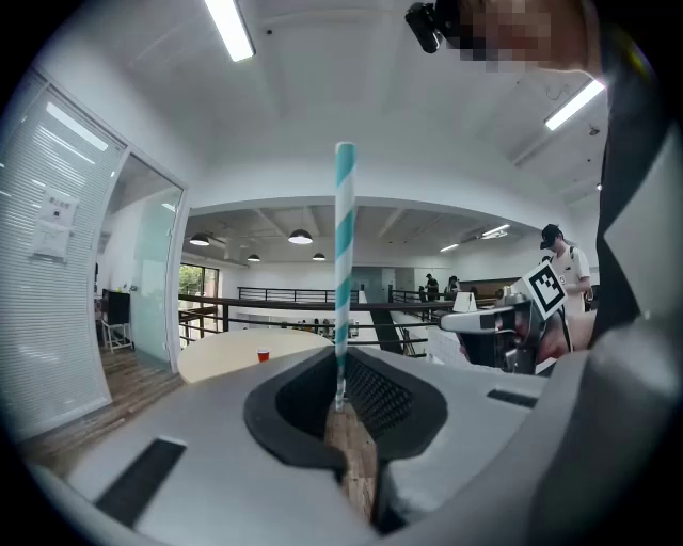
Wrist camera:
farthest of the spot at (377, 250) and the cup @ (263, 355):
spot at (377, 250)
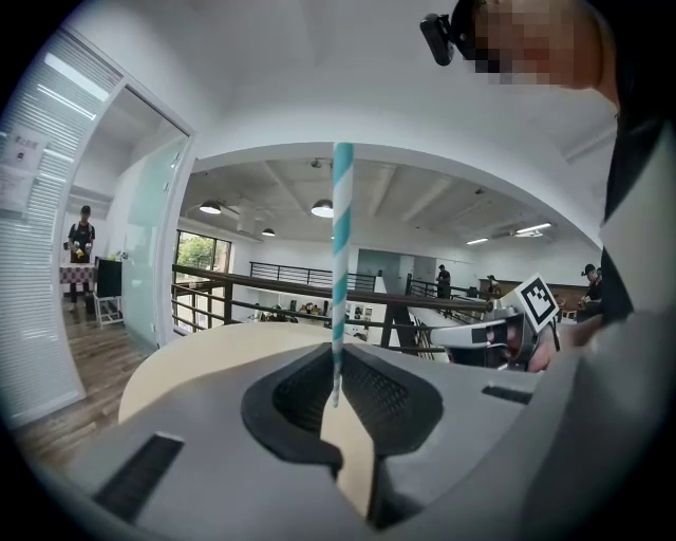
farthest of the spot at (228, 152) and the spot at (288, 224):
spot at (288, 224)
